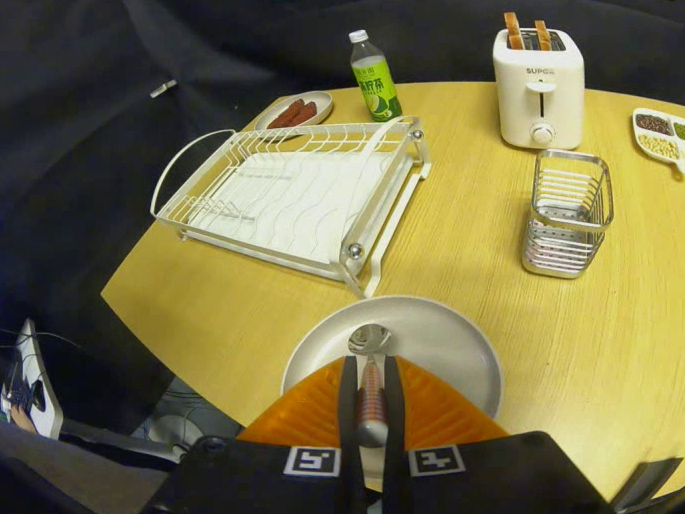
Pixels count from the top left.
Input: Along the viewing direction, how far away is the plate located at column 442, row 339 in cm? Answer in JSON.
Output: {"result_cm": 27.9}
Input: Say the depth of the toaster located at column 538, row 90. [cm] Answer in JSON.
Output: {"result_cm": 27.7}
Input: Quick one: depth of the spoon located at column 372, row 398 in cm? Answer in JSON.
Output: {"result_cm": 11.2}
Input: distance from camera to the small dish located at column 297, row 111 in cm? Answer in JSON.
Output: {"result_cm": 65.6}
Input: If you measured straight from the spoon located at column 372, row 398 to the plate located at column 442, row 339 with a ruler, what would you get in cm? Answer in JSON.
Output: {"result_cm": 18.7}
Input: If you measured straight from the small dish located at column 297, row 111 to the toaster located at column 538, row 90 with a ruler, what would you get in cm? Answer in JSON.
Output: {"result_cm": 52.3}
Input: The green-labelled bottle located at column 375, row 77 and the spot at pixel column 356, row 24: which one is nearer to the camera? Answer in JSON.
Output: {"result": "green-labelled bottle located at column 375, row 77"}
